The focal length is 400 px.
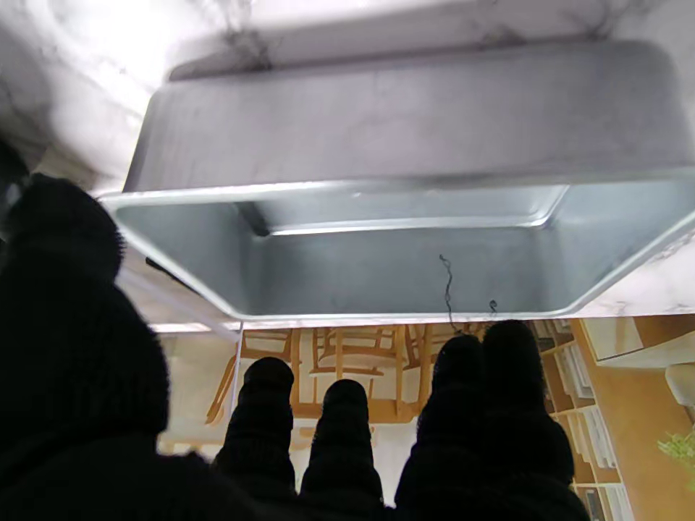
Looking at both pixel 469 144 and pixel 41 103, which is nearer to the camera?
pixel 469 144

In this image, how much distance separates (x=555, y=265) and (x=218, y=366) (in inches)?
30.10

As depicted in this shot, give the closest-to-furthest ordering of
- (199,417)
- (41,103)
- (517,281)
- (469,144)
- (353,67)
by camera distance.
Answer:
(469,144), (353,67), (41,103), (517,281), (199,417)

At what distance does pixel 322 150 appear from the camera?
14.2cm

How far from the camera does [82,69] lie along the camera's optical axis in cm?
17.6

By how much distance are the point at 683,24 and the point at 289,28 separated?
149 mm

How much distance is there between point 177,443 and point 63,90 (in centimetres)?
76.6

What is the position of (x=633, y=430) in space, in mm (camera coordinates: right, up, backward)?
(489, -291, -669)

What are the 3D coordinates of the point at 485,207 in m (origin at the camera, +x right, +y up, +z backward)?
(0.092, 0.035, -0.267)

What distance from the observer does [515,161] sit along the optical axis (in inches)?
5.19

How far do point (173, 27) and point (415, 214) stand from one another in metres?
0.178

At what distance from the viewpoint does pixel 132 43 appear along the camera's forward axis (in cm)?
16.3

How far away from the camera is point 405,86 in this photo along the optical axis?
152mm

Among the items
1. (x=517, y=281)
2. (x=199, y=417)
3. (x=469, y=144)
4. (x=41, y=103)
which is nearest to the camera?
(x=469, y=144)

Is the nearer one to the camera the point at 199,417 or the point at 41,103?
the point at 41,103

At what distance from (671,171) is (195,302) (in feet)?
1.499

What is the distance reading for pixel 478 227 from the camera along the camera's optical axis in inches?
11.22

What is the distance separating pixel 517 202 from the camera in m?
0.262

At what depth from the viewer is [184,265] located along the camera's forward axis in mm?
202

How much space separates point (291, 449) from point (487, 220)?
632 millimetres

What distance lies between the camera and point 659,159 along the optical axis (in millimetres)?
127

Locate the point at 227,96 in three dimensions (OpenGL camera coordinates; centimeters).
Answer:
(-4.9, 6.6, -16.2)

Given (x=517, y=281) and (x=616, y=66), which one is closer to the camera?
(x=616, y=66)
